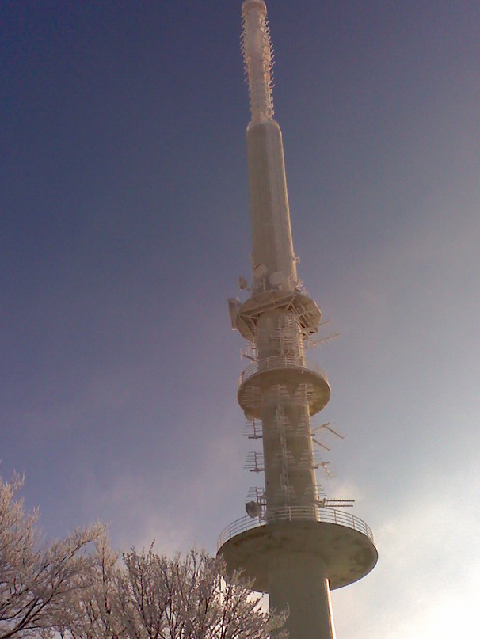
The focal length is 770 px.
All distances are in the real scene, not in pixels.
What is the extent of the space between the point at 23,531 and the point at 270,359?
22.8 m

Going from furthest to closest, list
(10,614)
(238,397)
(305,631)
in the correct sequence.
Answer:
(238,397)
(305,631)
(10,614)

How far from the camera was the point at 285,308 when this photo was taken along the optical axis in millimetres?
51384

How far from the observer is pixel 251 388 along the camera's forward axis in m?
49.0

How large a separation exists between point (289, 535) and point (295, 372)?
10.6 meters

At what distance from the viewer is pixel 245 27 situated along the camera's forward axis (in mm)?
67150

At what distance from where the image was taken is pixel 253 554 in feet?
138

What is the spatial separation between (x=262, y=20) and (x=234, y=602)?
54162mm

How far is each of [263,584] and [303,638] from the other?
5362 mm

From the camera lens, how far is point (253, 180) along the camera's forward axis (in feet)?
192

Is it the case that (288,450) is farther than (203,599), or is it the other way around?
(288,450)

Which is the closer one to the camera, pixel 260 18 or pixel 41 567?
pixel 41 567

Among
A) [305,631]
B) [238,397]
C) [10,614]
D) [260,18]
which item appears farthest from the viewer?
[260,18]

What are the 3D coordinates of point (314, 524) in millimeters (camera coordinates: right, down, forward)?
(4010, 10995, 41215)

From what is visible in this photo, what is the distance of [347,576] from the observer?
44.6m

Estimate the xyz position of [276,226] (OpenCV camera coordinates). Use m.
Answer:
(2.66, -6.71, 55.64)

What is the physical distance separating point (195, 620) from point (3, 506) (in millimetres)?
8188

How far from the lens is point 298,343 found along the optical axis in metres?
50.4

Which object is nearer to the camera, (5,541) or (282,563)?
(5,541)

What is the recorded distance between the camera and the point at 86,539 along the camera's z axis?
30675mm

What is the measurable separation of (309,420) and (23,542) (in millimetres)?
23396

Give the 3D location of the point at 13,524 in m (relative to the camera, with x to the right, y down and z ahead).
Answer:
(-8.35, 7.58, 28.18)

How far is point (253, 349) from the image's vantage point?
5187cm
